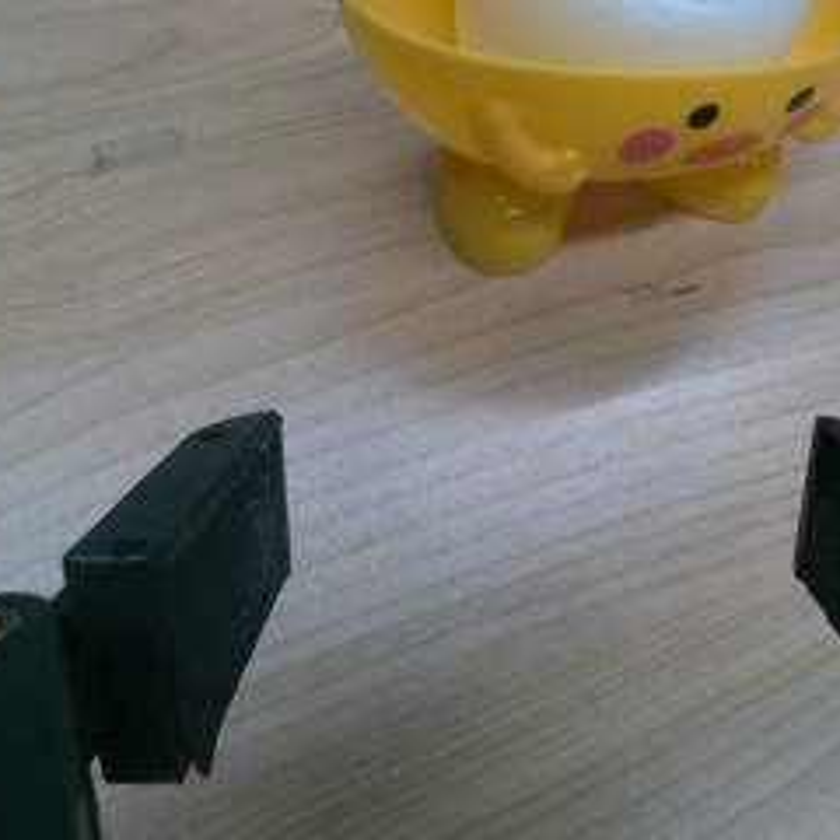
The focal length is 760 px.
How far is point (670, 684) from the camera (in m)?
0.133
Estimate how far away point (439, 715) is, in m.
0.126
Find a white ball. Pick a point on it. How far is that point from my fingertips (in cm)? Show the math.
Where the fingertips would meet: pixel (534, 471), depth ≈ 11.4 cm
White ball: pixel (568, 36), depth ≈ 12.8 cm
Forward = object depth - fingertip depth = 12.8 - 11.4 = 1.4 cm
Right of the fingertips ≈ 0.7 cm
Down from the fingertips ≈ -7.3 cm
Total distance = √(forward² + right² + down²) = √(1.4² + 0.7² + (-7.3)²) = 7.5 cm
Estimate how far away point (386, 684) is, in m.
0.127
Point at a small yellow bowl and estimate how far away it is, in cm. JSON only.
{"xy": [537, 127], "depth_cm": 13.1}
